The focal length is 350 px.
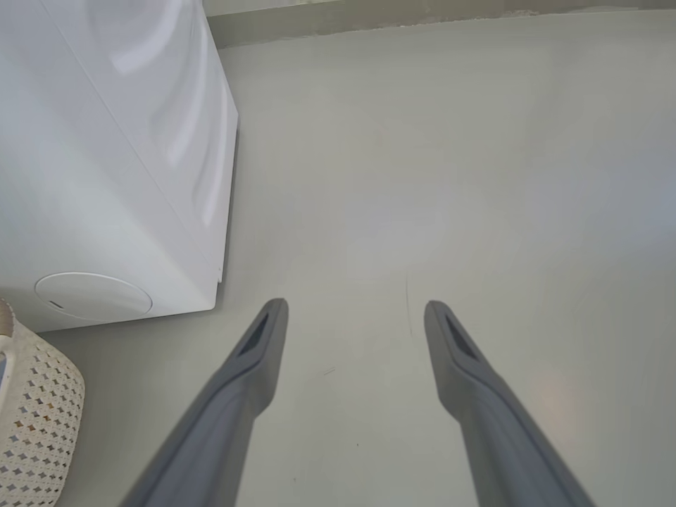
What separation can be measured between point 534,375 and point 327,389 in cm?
19.8

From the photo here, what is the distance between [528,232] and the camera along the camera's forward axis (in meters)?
0.413

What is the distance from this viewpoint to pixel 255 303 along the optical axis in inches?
15.88

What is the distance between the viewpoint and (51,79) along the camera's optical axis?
0.610 feet

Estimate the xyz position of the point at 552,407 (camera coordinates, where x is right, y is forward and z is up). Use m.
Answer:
(0.194, 0.304, -0.139)

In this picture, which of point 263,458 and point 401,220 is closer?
point 263,458

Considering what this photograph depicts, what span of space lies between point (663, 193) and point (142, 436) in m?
0.667

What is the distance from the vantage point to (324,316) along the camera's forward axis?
0.383 meters

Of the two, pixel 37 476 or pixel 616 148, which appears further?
pixel 616 148

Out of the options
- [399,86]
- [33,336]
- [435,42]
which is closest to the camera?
[33,336]

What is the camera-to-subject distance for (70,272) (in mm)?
309

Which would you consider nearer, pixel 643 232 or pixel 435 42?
pixel 643 232

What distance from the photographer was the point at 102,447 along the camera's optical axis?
0.335 m

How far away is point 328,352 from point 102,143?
0.868ft

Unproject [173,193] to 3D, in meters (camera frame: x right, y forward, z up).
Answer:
(-0.149, 0.316, 0.055)

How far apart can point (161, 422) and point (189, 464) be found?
0.353 m

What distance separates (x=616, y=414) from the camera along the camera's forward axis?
294mm

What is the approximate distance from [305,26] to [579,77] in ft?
1.809

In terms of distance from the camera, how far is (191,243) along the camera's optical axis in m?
0.347

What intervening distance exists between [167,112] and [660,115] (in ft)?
2.267

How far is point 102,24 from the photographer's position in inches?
9.15

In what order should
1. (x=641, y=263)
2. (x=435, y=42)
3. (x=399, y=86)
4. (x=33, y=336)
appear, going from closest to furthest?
(x=33, y=336), (x=641, y=263), (x=399, y=86), (x=435, y=42)

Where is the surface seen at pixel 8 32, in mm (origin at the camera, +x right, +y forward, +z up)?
(-160, 160, 108)
